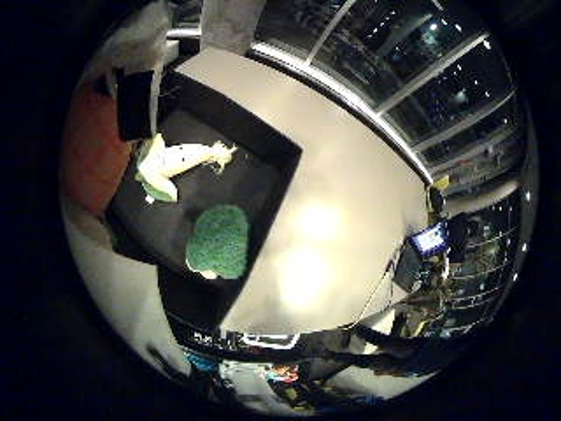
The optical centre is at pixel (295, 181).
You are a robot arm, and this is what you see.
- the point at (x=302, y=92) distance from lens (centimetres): 54.5
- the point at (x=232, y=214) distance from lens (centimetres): 19.8
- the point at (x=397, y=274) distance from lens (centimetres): 44.4
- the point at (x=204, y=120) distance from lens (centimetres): 29.7
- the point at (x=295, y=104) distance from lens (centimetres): 49.4
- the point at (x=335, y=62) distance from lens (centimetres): 164.1
